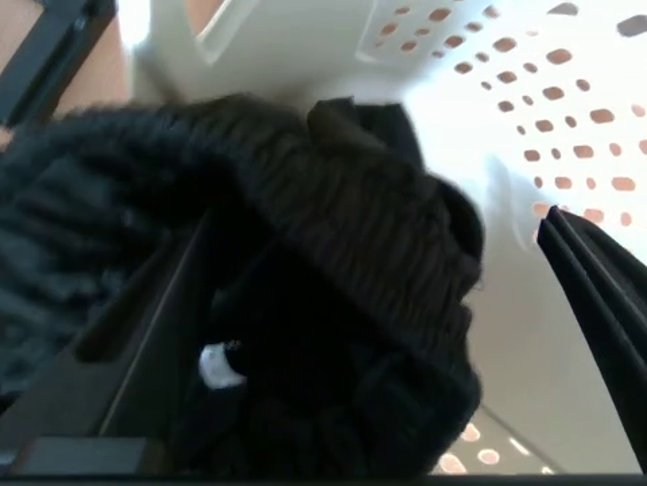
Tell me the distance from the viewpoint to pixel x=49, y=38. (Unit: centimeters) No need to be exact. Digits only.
40
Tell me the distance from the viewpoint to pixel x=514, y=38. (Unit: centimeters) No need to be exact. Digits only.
34
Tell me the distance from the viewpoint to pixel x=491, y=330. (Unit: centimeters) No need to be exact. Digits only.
43
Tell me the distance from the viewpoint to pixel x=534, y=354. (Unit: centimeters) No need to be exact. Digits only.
38
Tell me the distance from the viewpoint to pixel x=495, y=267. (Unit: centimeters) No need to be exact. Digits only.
47
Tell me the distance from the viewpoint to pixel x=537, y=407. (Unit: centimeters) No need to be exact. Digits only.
34
